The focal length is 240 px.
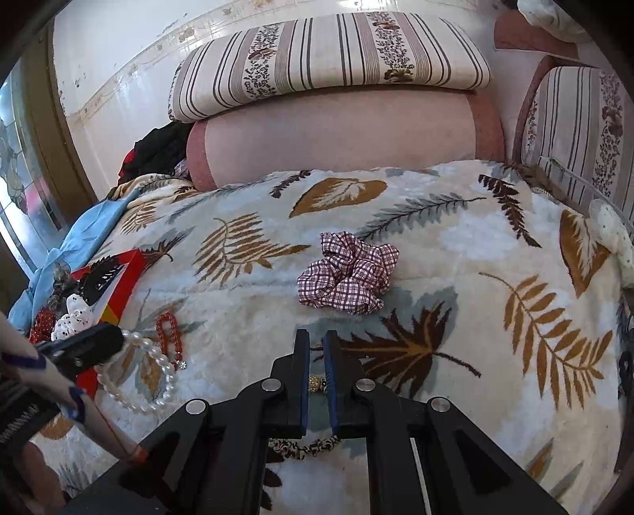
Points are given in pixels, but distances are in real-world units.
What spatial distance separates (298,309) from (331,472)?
0.468ft

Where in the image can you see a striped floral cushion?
[328, 59]

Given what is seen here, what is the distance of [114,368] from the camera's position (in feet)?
0.629

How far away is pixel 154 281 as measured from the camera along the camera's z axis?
0.286 metres

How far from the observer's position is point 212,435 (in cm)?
6.0

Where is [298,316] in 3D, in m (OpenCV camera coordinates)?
(-0.013, 0.039, 0.217)

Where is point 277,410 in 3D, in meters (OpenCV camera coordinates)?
(-0.012, 0.045, 0.070)

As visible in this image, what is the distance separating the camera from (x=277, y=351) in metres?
0.194

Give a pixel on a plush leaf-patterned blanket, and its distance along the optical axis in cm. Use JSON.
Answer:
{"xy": [456, 253], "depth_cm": 23.1}

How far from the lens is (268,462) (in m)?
0.125

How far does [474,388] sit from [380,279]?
0.121 m

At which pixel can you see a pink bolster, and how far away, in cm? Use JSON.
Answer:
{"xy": [336, 135], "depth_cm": 44.6}

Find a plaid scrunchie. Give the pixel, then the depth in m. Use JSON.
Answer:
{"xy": [348, 278], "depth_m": 0.206}

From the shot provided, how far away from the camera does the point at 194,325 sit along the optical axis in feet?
0.745

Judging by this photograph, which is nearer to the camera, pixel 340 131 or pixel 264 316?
pixel 264 316

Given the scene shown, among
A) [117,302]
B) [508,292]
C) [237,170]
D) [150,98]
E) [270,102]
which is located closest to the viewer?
[508,292]

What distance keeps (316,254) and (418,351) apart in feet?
0.496

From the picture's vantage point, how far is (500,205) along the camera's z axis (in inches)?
10.85

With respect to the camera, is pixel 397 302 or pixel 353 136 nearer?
pixel 397 302

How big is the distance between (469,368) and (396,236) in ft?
0.564

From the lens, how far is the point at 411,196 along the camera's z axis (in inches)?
12.93
